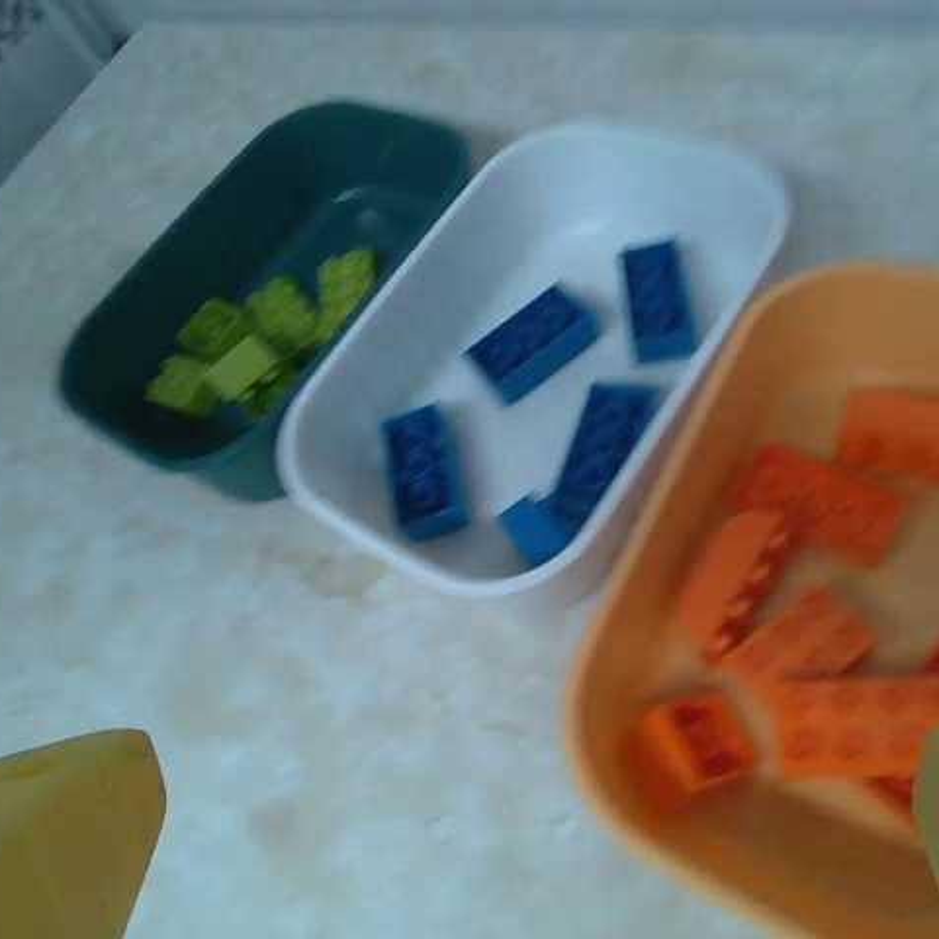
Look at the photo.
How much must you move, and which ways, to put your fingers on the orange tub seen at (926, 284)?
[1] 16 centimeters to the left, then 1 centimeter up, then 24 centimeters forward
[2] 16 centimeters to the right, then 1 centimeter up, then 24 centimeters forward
2
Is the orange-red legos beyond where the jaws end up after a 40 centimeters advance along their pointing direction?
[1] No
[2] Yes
1
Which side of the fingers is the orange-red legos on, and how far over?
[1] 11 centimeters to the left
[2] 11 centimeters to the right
2
